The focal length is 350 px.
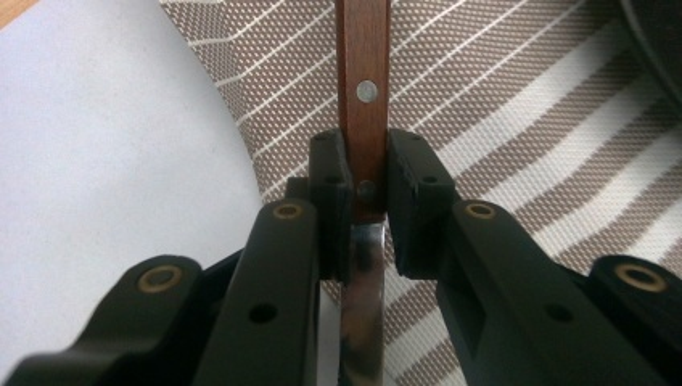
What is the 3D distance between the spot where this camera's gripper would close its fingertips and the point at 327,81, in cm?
3.8

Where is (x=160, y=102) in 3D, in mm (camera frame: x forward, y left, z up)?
(121, 63, 32)

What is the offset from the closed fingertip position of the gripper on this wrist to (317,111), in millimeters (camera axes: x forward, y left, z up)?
(15, 13, 24)

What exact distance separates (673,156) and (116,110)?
20.0cm

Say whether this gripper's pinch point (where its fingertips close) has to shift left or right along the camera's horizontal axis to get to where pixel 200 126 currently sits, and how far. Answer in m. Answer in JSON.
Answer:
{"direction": "left", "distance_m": 0.054}

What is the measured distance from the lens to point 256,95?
0.397 feet

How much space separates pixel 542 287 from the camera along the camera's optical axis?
57mm

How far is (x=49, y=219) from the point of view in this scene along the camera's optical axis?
12.1cm

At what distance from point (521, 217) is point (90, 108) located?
0.516 ft

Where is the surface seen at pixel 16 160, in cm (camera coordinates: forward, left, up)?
(12.0, 11.2, 1.2)

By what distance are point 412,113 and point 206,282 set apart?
8.8 cm

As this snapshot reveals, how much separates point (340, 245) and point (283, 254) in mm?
20

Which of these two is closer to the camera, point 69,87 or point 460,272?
point 460,272

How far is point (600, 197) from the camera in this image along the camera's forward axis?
124 mm

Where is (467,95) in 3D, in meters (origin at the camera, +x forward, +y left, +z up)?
(0.121, -0.044, 0.034)

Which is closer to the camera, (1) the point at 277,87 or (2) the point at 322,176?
(2) the point at 322,176

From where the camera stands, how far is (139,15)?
120 millimetres

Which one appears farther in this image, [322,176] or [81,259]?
[81,259]

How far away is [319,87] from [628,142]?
0.370ft

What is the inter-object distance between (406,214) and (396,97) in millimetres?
55

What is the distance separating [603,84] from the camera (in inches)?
4.90

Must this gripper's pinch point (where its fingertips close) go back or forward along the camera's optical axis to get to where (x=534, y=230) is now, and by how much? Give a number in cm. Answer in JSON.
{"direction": "forward", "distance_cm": 1.8}

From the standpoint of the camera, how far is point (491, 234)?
0.070 metres

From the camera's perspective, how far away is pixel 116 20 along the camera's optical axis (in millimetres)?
120

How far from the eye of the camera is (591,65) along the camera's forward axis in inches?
4.89
